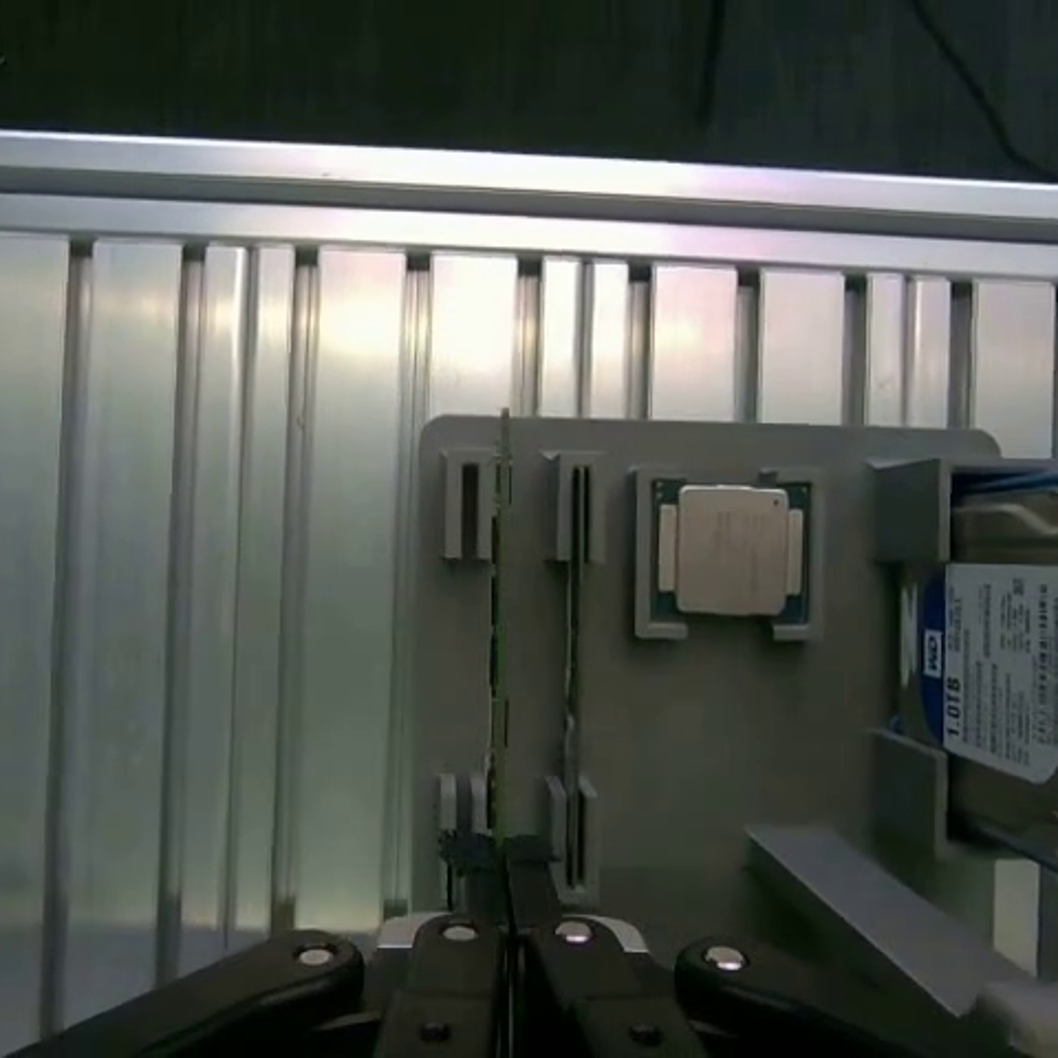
After turning the image a quarter turn counterclockwise, would the square silver processor sit below or above the hard drive?
=> Below
Project the centers of the square silver processor and the hard drive onto the image's horizontal axis. Which end of the resulting interval, right or left, comes from the hard drive?
=> Right
